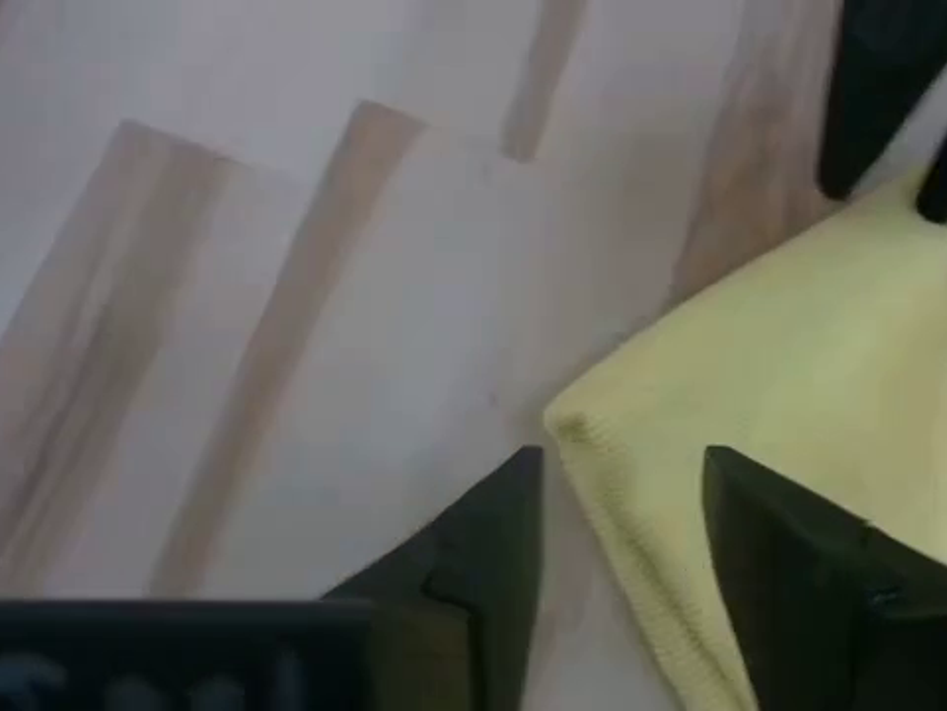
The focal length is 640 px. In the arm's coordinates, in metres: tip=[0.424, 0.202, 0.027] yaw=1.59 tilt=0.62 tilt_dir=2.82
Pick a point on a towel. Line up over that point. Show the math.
Towel: at (876, 395)
Where the gripper would land: (570, 474)
Gap right in the image ≈ 0.082 m
Gap up in the image ≈ 0.021 m
Image right, in the arm's axes = (cos(yaw), sin(yaw)) = (cos(1.59), sin(1.59)) = (-0.019, 1.000)
Image up, in the arm's axes = (-sin(yaw), cos(yaw)) = (-1.000, -0.019)
Move = gap right · image right + gap up · image up = 0.082 · (-0.019, 1.000) + 0.021 · (-1.000, -0.019) = (-0.023, 0.082) m
Goal = tip + move = (0.424, 0.202) + (-0.023, 0.082) = (0.401, 0.284) m
Distance to move = √((-0.023)² + 0.082²) = 0.085 m
Lined up already (within 0.02 m)? 0.085 ≥ 0.02, so no
